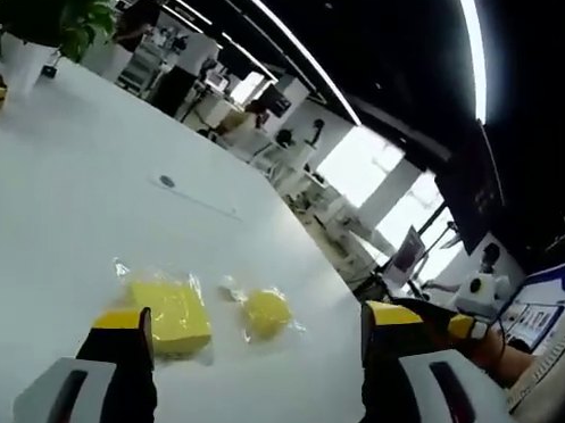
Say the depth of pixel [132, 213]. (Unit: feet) 1.1 feet.
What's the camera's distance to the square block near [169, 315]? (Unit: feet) 0.7 feet.
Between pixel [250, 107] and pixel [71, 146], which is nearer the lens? Pixel [71, 146].
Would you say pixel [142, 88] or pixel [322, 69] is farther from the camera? Pixel [322, 69].
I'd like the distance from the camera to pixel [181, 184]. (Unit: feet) 1.8 feet.
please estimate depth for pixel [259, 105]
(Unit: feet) 8.2 feet.
